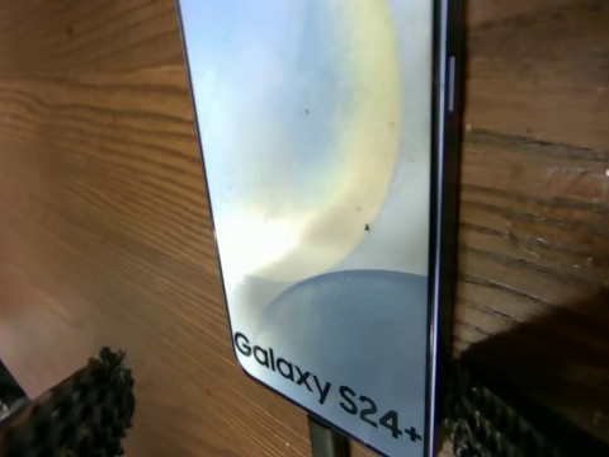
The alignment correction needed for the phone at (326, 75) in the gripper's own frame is 0.6 centimetres right and 6.4 centimetres up.
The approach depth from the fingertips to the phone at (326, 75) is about 2.1 centimetres.
